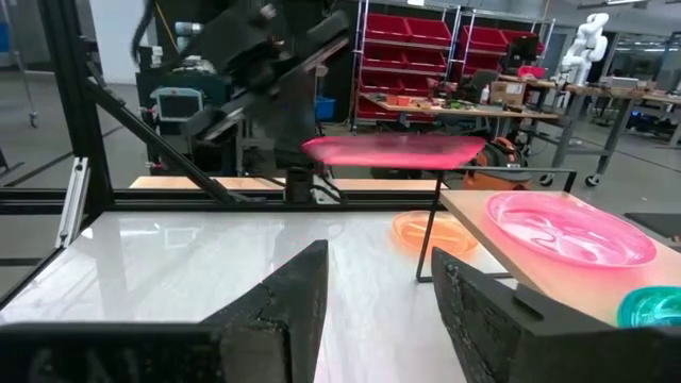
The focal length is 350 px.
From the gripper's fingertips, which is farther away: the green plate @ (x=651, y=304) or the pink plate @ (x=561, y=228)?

The pink plate

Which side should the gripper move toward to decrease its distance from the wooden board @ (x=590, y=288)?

Right

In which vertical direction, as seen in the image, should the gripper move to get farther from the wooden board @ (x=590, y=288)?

Up

